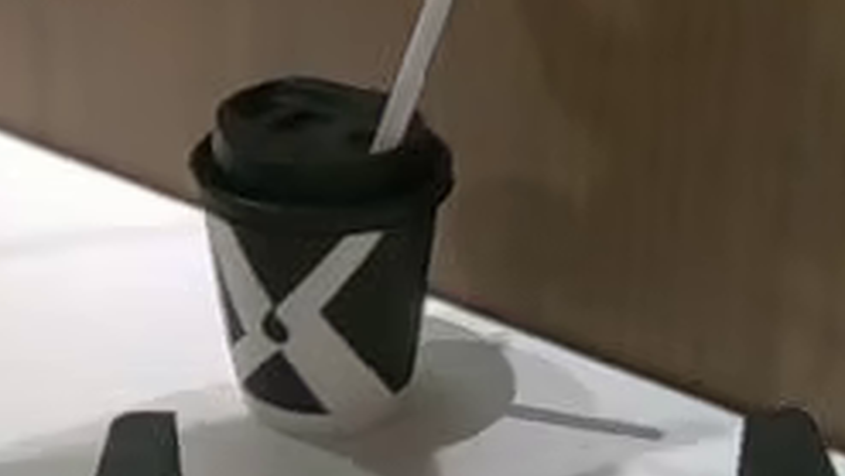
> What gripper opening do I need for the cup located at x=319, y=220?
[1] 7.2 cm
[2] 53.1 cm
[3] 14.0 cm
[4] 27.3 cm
1
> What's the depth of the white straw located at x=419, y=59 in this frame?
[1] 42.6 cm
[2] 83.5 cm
1
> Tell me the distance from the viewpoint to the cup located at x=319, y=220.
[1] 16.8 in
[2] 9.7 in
1
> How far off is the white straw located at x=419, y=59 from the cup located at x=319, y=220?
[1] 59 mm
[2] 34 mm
1
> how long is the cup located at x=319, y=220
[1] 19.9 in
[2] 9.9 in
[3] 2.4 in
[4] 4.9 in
4
